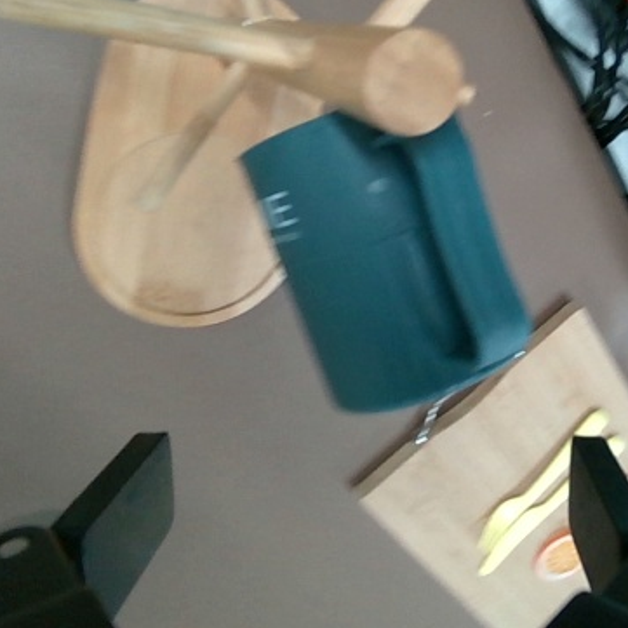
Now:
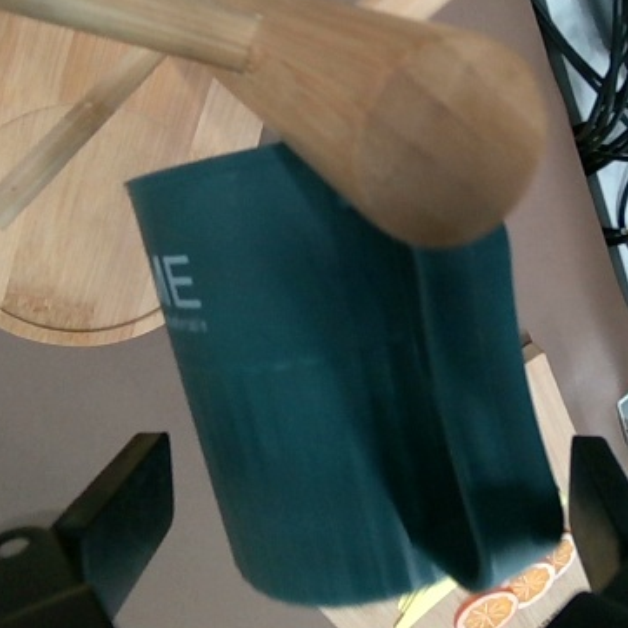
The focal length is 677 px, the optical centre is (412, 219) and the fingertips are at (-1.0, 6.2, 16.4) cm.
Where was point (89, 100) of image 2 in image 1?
[199, 118]
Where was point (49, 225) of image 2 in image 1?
[164, 231]
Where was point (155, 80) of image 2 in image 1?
[233, 109]
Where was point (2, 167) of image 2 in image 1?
[126, 189]
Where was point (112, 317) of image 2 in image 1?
[216, 301]
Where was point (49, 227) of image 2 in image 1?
[164, 232]
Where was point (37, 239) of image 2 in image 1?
[156, 242]
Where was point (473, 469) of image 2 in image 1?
[471, 288]
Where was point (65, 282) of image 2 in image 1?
[178, 276]
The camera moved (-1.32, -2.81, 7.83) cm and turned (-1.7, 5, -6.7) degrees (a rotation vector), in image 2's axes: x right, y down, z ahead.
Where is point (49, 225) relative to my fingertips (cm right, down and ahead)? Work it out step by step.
Same point in image 1: (164, 231)
Lens distortion: small
Corrected for the turn = (164, 231) rotated by (1.7, -5, 6.7) degrees = (96, 177)
Disparity in y = 177 - 225 = -48 px
Pixels from centre = 177 - 219 = -42 px
Depth = (focal length · move down - pixels from centre · move ahead) / disparity = (677 · (-2.81) - (-42) · 7.83) / (-48) = (-1902.37 - (-328.86)) / (-48) = -1573.51 / (-48) = 32.8 cm
Right of the camera ≈ -17.8 cm
Down from the camera ≈ 0.3 cm
Offset = (right, down, depth) - fingertips = (-17.8, 0.3, 32.8) - (-1.0, 6.2, 16.4) = (-16.8, -5.9, 16.4) cm
Would the fingertips close on that exact spot? no
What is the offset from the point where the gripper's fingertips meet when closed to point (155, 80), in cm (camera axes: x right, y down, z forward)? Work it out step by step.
Same point in image 1: (233, 109)
Lens distortion: small
Corrected for the turn = (233, 109) rotated by (1.7, -5, 6.7) degrees = (183, 61)
Disparity in x = 183 - 155 = 28 px
Pixels from centre = 183 - 412 = -229 px
Depth = (focal length · move right - pixels from centre · move ahead) / disparity = (677 · (-1.32) - (-229) · 7.83) / 28 = (-893.64 - (-1793.07)) / 28 = 899.43 / 28 = 32.1 cm
Right of the camera = (x - centre x) · depth / focal length = (155 - 412) · 32.1 / 677 = -12.2 cm
Down from the camera = (y - centre y) · depth / focal length = (80 - 219) · 32.1 / 677 = -6.6 cm
Offset = (right, down, depth) - fingertips = (-12.2, -6.6, 32.1) - (-1.0, 6.2, 16.4) = (-11.2, -12.8, 15.7) cm
Would the fingertips close on that exact spot? no
